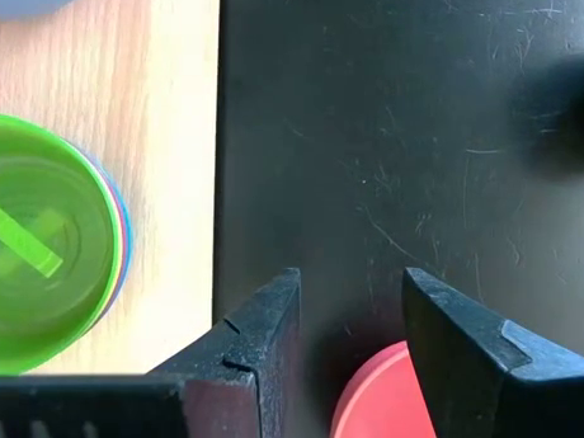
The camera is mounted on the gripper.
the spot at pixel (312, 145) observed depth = 12.5 inches
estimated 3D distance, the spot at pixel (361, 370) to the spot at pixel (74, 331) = 6.7 inches
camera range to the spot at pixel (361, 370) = 10.7 inches
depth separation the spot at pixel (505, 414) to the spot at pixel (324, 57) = 10.4 inches
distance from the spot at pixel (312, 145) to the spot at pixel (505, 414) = 10.8 inches
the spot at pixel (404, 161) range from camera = 12.8 inches
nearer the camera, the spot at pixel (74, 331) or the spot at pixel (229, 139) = The spot at pixel (74, 331)
